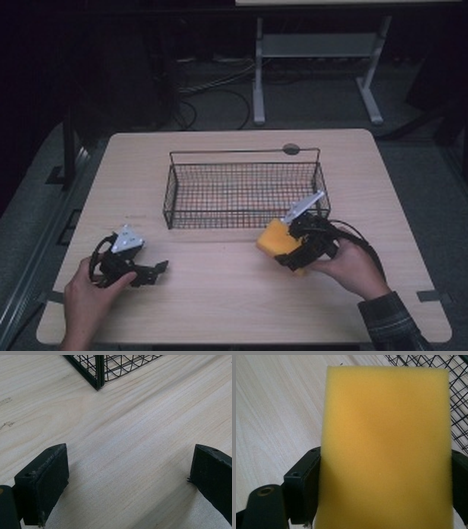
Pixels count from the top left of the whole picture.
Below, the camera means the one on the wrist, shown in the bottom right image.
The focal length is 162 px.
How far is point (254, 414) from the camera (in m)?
0.185
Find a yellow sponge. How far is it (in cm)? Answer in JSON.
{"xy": [386, 451], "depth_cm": 7.9}
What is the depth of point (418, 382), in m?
0.081
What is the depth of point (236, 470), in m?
0.170
